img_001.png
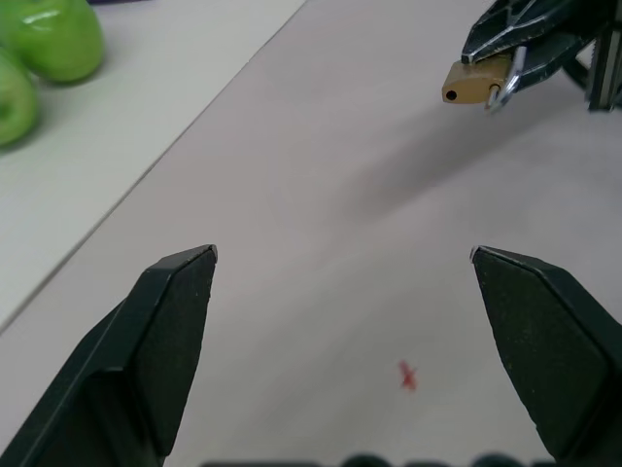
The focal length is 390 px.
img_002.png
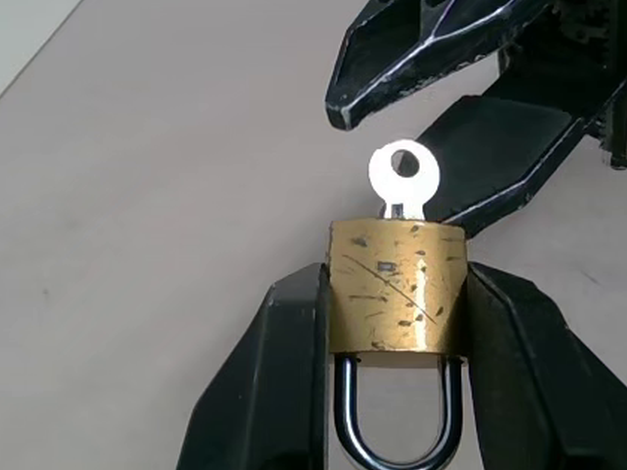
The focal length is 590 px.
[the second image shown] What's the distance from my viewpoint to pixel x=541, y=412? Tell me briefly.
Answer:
Estimated at 2.5 inches.
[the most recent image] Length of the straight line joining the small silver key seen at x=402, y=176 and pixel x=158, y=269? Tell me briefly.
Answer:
They're about 6.0 inches apart.
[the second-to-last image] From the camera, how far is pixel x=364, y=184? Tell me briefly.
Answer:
Approximately 9.7 inches.
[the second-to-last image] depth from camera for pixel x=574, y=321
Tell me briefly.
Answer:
The camera is 2.6 inches from pixel x=574, y=321.
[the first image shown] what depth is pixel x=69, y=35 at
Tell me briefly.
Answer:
I'd estimate 10.3 inches.
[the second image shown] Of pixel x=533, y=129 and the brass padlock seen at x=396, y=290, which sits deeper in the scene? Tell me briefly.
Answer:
Pixel x=533, y=129 lies farther out.
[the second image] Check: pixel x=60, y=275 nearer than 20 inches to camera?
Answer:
Yes
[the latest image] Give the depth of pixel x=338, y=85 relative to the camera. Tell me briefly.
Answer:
Estimated at 4.1 inches.
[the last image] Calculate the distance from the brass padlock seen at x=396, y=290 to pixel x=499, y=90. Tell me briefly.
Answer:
2.6 inches
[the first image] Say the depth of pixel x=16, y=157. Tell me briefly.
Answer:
It's 10.0 inches away.
